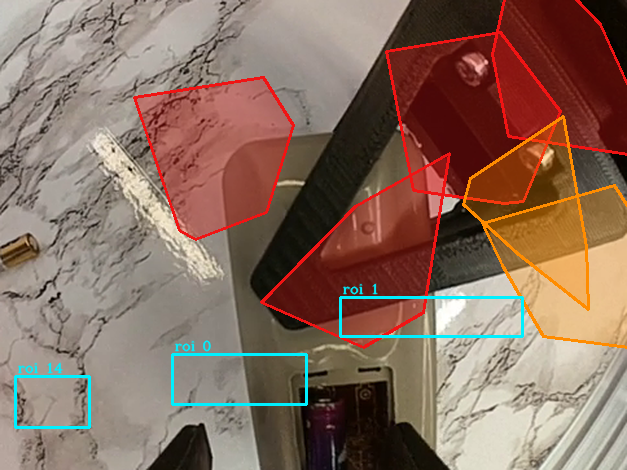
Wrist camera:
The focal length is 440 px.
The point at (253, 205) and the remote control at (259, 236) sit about 7 millimetres from each other.
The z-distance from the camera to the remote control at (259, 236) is 98 millimetres.
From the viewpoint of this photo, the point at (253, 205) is 98 millimetres away.
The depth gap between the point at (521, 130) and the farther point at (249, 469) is 94 millimetres.
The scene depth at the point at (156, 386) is 167 millimetres.
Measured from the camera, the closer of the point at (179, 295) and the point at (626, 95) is the point at (626, 95).
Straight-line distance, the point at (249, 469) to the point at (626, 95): 185 millimetres.
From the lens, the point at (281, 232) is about 88 millimetres away.
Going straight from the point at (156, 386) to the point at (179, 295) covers 40 millimetres.
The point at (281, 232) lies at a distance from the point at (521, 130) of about 51 millimetres.
